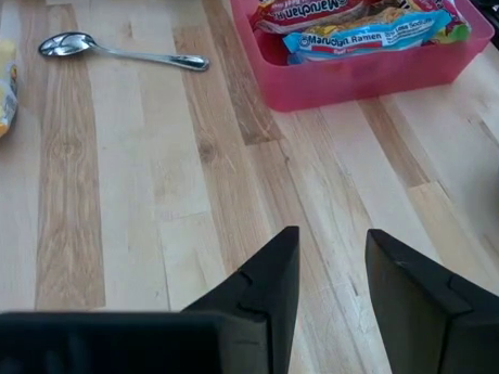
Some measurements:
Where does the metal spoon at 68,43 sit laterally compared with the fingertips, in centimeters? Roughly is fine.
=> 26 to the left
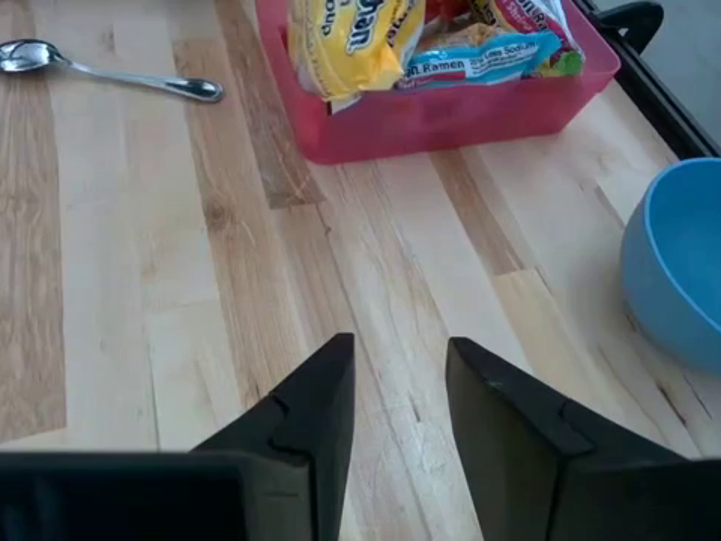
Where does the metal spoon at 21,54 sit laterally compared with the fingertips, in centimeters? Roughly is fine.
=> 26 to the left
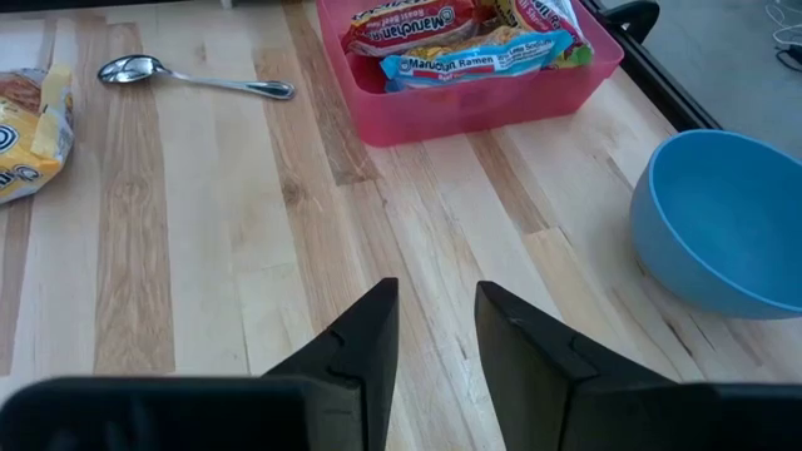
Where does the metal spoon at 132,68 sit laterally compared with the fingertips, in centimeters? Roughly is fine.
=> 26 to the left
